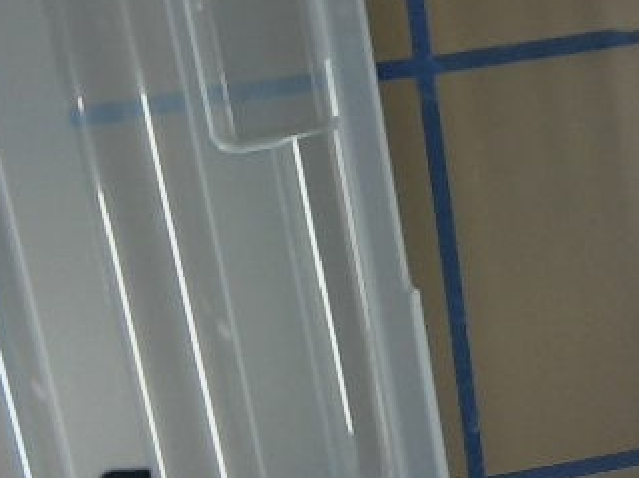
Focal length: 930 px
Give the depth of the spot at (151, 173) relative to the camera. 48.0 centimeters
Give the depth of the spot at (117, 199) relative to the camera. 48.3 centimeters
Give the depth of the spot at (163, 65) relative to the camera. 46.6 centimeters
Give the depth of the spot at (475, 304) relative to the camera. 50.7 centimeters
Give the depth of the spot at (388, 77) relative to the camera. 47.3 centimeters
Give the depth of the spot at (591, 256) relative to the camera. 50.4 centimeters
